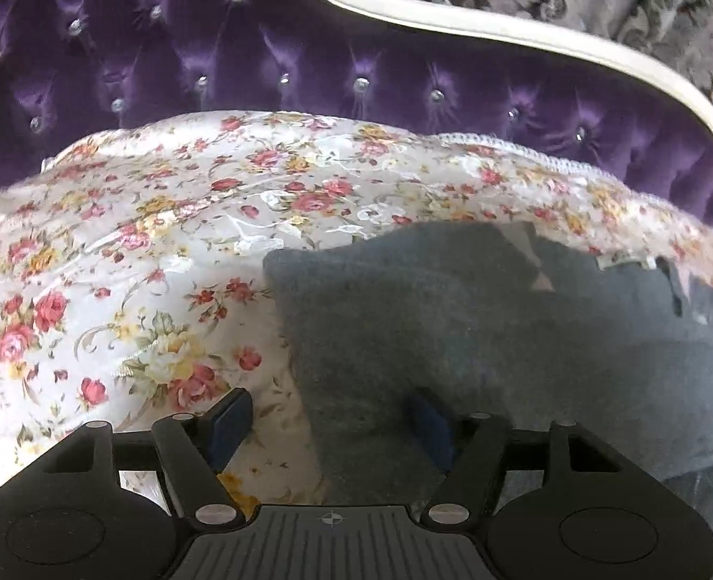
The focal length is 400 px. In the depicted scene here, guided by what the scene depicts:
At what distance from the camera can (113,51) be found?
1.049 feet

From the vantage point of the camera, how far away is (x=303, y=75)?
1.308 ft

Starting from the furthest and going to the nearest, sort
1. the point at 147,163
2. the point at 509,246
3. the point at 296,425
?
the point at 147,163, the point at 509,246, the point at 296,425

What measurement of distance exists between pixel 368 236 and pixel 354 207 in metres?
0.035

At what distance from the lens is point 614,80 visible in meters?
0.365

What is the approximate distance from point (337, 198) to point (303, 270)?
110 mm

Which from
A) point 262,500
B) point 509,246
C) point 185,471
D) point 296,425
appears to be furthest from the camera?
point 509,246

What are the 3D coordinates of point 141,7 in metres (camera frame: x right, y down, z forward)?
(-0.231, -0.322, 0.305)

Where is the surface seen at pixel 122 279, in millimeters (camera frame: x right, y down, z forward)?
(-123, -7, 182)

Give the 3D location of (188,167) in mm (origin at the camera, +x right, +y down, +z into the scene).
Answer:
(-137, -102, 292)

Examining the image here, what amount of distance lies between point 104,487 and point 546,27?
1.808ft

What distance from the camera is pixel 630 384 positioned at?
16.7cm

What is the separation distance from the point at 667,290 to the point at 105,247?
399mm

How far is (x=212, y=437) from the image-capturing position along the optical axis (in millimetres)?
94

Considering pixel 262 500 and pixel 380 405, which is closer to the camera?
pixel 262 500

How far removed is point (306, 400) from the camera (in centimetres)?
14.1

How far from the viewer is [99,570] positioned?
38 millimetres

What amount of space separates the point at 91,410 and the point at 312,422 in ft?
0.297

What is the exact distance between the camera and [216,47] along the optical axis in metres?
0.361

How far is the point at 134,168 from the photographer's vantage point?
29.1cm

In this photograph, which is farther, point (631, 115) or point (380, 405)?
point (631, 115)

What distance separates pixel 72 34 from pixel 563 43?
22.49 inches

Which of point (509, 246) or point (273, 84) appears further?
point (273, 84)
